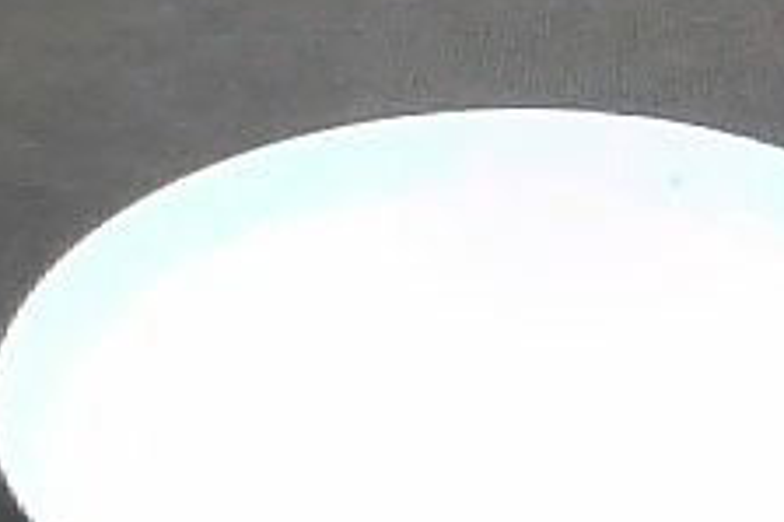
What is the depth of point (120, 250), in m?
0.347
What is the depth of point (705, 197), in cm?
38.7
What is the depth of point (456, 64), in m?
0.484
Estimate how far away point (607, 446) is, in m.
0.309
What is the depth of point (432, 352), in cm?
33.9
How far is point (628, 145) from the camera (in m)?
0.395
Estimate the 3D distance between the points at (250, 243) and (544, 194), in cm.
6.9
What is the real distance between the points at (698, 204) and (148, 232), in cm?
12.1
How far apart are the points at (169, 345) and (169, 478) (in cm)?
4.4
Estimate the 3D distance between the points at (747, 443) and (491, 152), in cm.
11.2
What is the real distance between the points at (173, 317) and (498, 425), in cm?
7.7
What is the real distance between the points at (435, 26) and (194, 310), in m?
0.179
